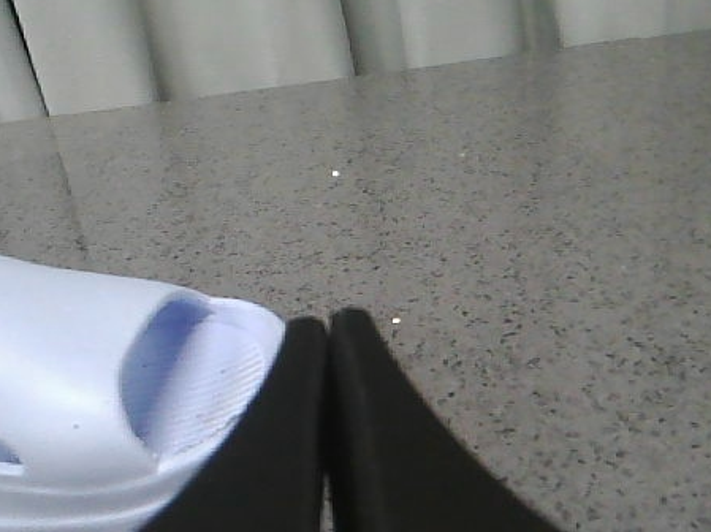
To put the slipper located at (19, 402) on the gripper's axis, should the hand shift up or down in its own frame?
Down

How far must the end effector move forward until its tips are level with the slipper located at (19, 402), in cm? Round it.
8 centimeters

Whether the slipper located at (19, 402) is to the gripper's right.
No

